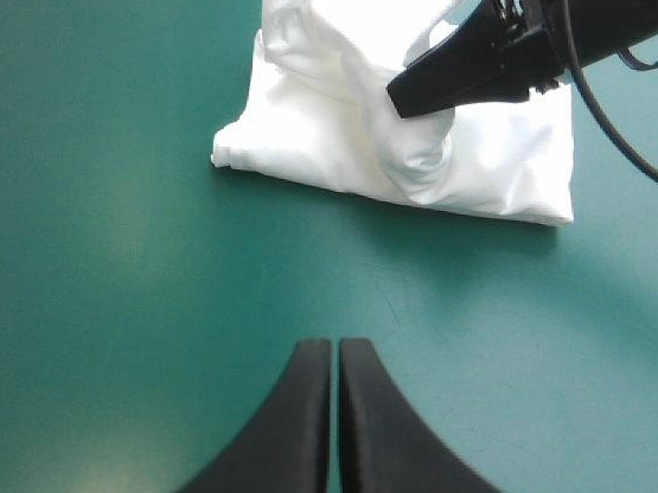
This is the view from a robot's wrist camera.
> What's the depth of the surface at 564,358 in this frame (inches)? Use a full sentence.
The estimated depth of the surface at 564,358 from the camera is 14.7 inches.
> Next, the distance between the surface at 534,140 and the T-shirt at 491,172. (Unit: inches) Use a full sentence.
The actual distance between the surface at 534,140 and the T-shirt at 491,172 is close to 1.7 inches.
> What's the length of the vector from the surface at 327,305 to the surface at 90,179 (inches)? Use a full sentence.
Between the surface at 327,305 and the surface at 90,179, the distance is 8.1 inches.
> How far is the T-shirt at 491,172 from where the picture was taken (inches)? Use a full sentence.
The T-shirt at 491,172 is at a depth of 15.3 inches.
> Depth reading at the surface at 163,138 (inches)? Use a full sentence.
The range from the camera to the surface at 163,138 is 18.0 inches.
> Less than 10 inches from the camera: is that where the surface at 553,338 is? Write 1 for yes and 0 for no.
0
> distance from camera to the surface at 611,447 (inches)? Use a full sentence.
Seen from the camera, the surface at 611,447 lies at a depth of 13.8 inches.
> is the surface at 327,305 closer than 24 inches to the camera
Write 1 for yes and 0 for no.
1
